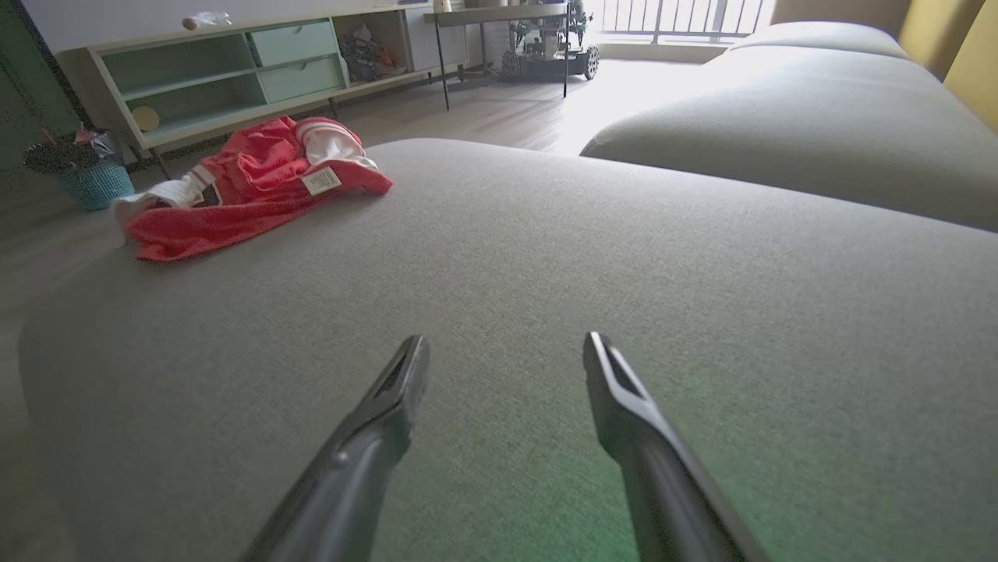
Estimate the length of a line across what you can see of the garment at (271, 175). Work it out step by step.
Real span: about 22.9 cm
Endpoints: (122, 224), (361, 146)
Span in the image = sqrt((361 - 122)^2 + (224 - 146)^2) = 251 px
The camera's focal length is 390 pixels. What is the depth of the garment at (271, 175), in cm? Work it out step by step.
Depth = focal length * real span / span in the image = 390 * 22.9 / 251 = 35.6 cm
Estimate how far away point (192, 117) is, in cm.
173.5
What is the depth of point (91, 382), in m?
0.225
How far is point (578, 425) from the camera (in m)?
0.156
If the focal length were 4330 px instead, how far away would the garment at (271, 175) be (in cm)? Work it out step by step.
Depth = focal length * real span / span in the image = 4330 * 22.9 / 251 = 395.0 cm
